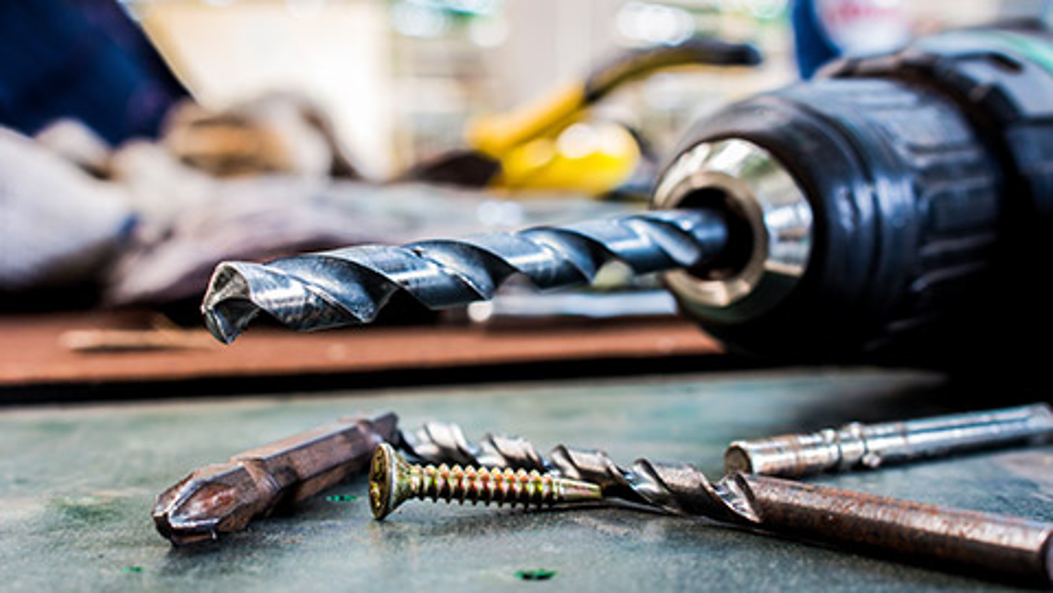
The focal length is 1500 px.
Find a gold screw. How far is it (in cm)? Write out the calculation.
Position in the image: (466, 484)
Opposite edges: (369, 479), (602, 495)
Size in the image = sqrt((602 - 369)^2 + (495 - 479)^2) = 234 px
Real size ≈ 2.8 cm
Distance from the camera = focal length * real size / size in the image = 1500 * 2.8 / 234 = 17.9 cm
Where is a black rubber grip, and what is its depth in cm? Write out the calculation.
Position in the image: (869, 218)
Opposite edges: (861, 354), (880, 80)
Size in the image = sqrt((880 - 861)^2 + (354 - 80)^2) = 275 px
Real size ≈ 3.9 cm
Distance from the camera = focal length * real size / size in the image = 1500 * 3.9 / 275 = 21.3 cm
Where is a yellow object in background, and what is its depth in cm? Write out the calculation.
Position in the image: (569, 130)
Opposite edges: (406, 178), (749, 47)
Size in the image = sqrt((749 - 406)^2 + (178 - 47)^2) = 367 px
Real size ≈ 13.0 cm
Distance from the camera = focal length * real size / size in the image = 1500 * 13.0 / 367 = 53.1 cm
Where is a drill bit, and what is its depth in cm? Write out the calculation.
Position in the image: (453, 271)
Opposite edges: (202, 306), (725, 231)
Size in the image = sqrt((725 - 202)^2 + (306 - 231)^2) = 528 px
Real size ≈ 6.6 cm
Distance from the camera = focal length * real size / size in the image = 1500 * 6.6 / 528 = 18.8 cm
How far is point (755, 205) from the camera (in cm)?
20.8
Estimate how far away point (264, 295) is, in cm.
17.0
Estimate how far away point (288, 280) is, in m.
0.175
